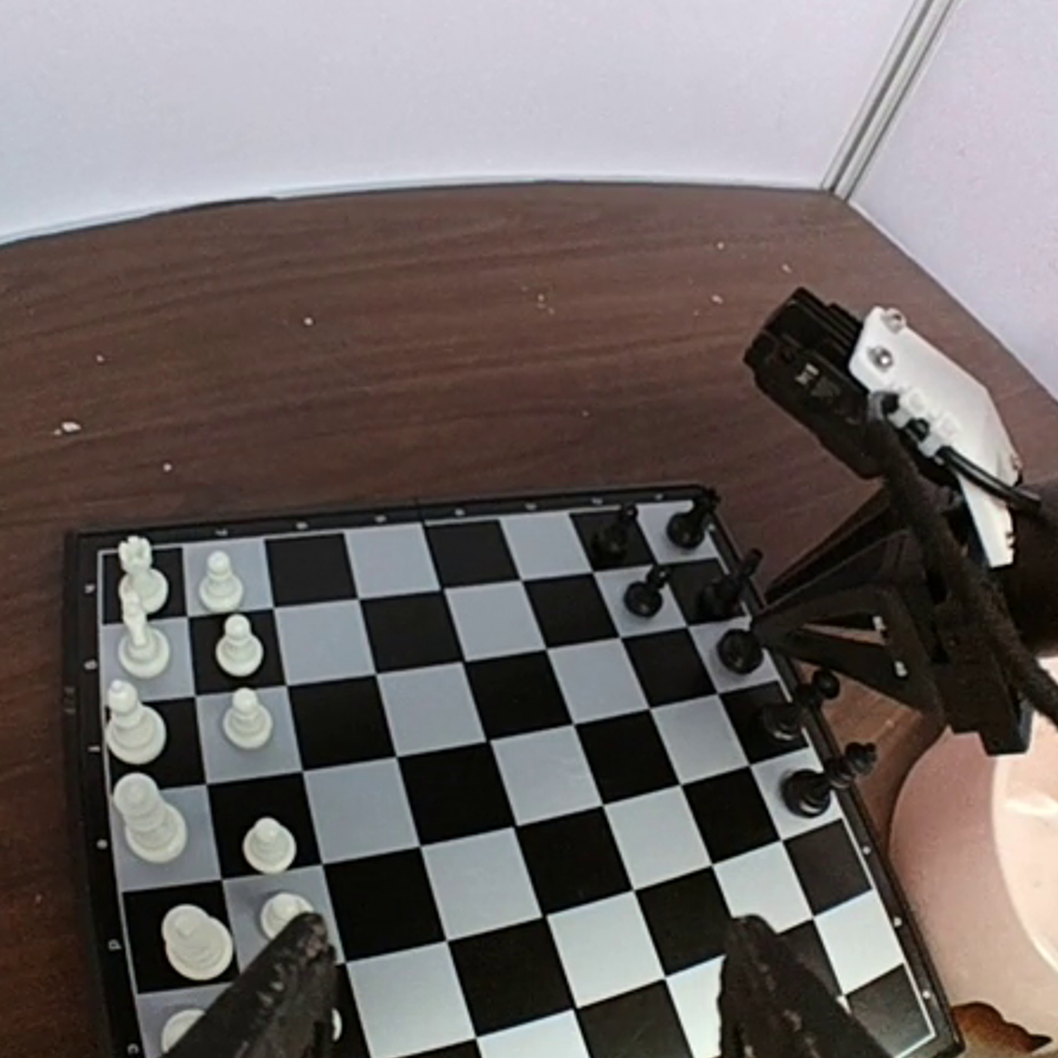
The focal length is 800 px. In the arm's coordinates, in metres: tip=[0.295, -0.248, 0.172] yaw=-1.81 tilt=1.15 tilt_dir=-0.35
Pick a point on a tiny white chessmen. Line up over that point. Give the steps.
Tiny white chessmen: pixel (198, 940)
Spot straight below the gripper: (407, 1039)
Error right in the picture ≈ -0.062 m
Error up in the picture ≈ 0.019 m
Picture right, in the arm's axes = (cos(yaw), sin(yaw)) = (cos(-1.81), sin(-1.81)) = (-0.237, -0.972)
Picture up, in the arm's axes = (-sin(yaw), cos(yaw)) = (0.972, -0.237)
Move = error right × picture right + error up × picture up = -0.062 × (-0.237, -0.972) + 0.019 × (0.972, -0.237) = (0.033, 0.056) m
Goal = tip + move = (0.295, -0.248) + (0.033, 0.056) = (0.328, -0.192) m
Distance to move = √(0.033² + 0.056²) = 0.065 m
Lined up before moving (within 0.02 m)? 0.065 ≥ 0.02, so no
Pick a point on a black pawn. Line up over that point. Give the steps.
Black pawn: pixel (686, 525)
Spot straight below the gripper: (407, 1039)
Error right in the picture ≈ 0.103 m
Error up in the picture ≈ 0.210 m
Picture right, in the arm's axes = (cos(yaw), sin(yaw)) = (cos(-1.81), sin(-1.81)) = (-0.237, -0.972)
Picture up, in the arm's axes = (-sin(yaw), cos(yaw)) = (0.972, -0.237)
Move = error right × picture right + error up × picture up = 0.103 × (-0.237, -0.972) + 0.210 × (0.972, -0.237) = (0.180, -0.150) m
Goal = tip + move = (0.295, -0.248) + (0.180, -0.150) = (0.475, -0.398) m
Distance to move = √(0.180² + (-0.150)²) = 0.234 m
Lined up before moving (within 0.02 m)? 0.234 ≥ 0.02, so no
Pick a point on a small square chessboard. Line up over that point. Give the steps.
Small square chessboard: pixel (518, 774)
Spot straight below the gripper: (407, 1039)
Error right in the picture ≈ 0.031 m
Error up in the picture ≈ 0.091 m
Picture right, in the arm's axes = (cos(yaw), sin(yaw)) = (cos(-1.81), sin(-1.81)) = (-0.237, -0.972)
Picture up, in the arm's axes = (-sin(yaw), cos(yaw)) = (0.972, -0.237)
Move = error right × picture right + error up × picture up = 0.031 × (-0.237, -0.972) + 0.091 × (0.972, -0.237) = (0.081, -0.052) m
Goal = tip + move = (0.295, -0.248) + (0.081, -0.052) = (0.376, -0.300) m
Distance to move = √(0.081² + (-0.052)²) = 0.096 m
Lined up before moving (within 0.02 m)? 0.096 ≥ 0.02, so no
